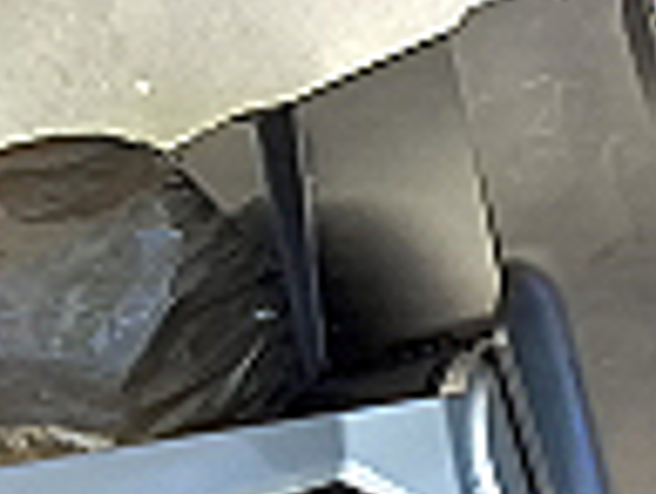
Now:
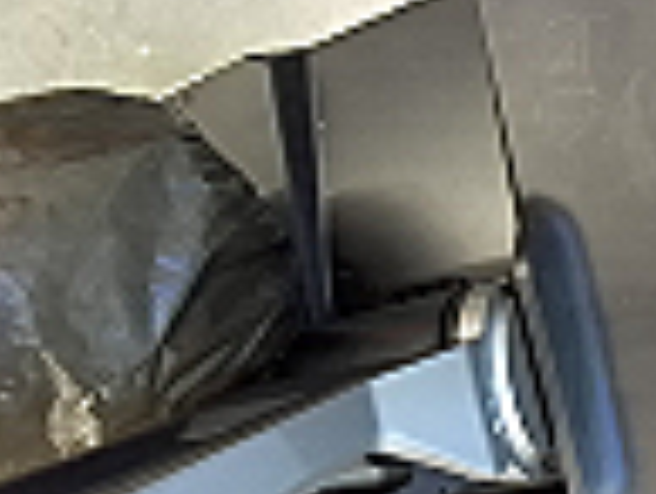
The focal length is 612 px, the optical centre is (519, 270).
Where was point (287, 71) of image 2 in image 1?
[274, 126]
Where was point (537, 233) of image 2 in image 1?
[516, 296]
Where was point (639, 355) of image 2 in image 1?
[619, 417]
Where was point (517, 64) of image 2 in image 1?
[493, 125]
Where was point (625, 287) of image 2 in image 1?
[605, 350]
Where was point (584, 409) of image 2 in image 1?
[568, 471]
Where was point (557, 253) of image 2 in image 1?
[537, 318]
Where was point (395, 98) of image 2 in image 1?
[380, 150]
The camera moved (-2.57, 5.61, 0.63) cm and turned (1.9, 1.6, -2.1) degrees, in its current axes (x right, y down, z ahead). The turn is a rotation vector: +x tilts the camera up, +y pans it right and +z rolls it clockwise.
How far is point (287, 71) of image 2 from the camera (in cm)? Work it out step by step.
In image 1: (274, 126)
Lens distortion: small
Without the rotation = (274, 126) rotated by (-1.9, -1.6, 2.1) degrees = (261, 137)
Shift in y = 137 − 71 = 66 px
Pixels from centre = 137 − 270 = -133 px
Depth = (focal length × move down − pixels from centre × move ahead) / shift = (612 × 5.61 − (-133) × 0.63) / 66 = (3433.32 − (-83.79)) / 66 = 3517.11 / 66 = 53.3 cm
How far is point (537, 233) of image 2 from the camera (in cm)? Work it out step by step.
In image 1: (516, 296)
Lens distortion: small
Without the rotation = (516, 296) rotated by (-1.9, -1.6, 2.1) degrees = (498, 316)
Shift in y = 316 − 233 = 83 px
Pixels from centre = 316 − 270 = 46 px
Depth = (focal length × move down − pixels from centre × move ahead) / shift = (612 × 5.61 − 46 × 0.63) / 83 = (3433.32 − 28.98) / 83 = 3404.34 / 83 = 41.0 cm
